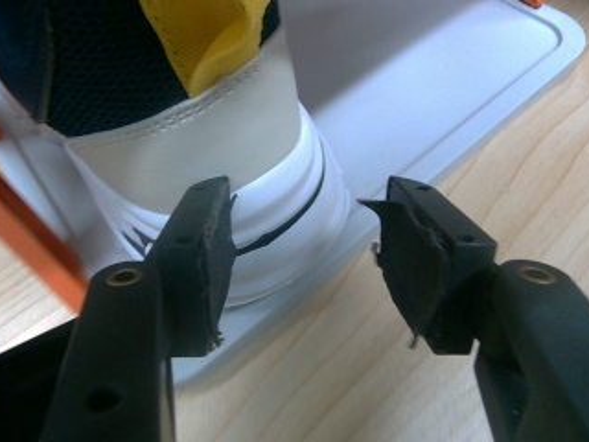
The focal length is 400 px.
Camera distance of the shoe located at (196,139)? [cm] ~11 centimeters.
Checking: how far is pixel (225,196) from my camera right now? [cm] ~10 centimeters.
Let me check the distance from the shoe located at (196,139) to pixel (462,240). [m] ~0.07 meters.
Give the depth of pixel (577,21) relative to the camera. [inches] ~8 inches.
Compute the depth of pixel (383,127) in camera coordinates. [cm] ~18 centimeters.
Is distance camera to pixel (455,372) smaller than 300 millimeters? Yes.
